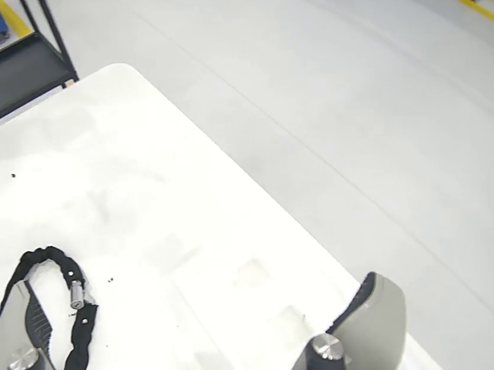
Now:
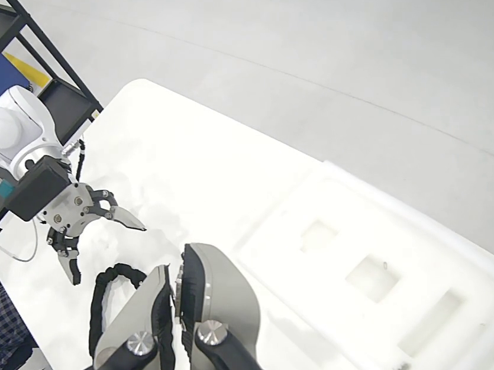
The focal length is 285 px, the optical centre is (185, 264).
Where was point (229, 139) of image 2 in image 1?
[200, 153]
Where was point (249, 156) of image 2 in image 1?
[215, 176]
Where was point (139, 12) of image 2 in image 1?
[145, 2]
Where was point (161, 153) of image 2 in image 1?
[128, 145]
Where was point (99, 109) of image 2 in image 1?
[75, 79]
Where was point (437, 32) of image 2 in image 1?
[400, 118]
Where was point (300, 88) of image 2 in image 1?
[274, 128]
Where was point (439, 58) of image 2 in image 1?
[395, 141]
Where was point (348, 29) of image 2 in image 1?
[328, 90]
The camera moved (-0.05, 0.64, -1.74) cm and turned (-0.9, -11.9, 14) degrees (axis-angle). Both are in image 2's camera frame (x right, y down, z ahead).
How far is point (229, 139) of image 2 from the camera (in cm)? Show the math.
Same point in image 1: (200, 153)
Lens distortion: small
With the camera's turn undone = (200, 153) rotated by (0.9, 11.9, -14) degrees = (231, 138)
Shift in x = 231 - 229 = 2 px, too small to triangulate
Depth ≈ 54.0 cm
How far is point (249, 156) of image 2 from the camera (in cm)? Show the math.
Same point in image 1: (215, 176)
Lens distortion: small
With the camera's turn undone = (215, 176) rotated by (0.9, 11.9, -14) degrees = (253, 156)
Shift in x = 253 - 249 = 4 px, too small to triangulate
Depth ≈ 51.4 cm
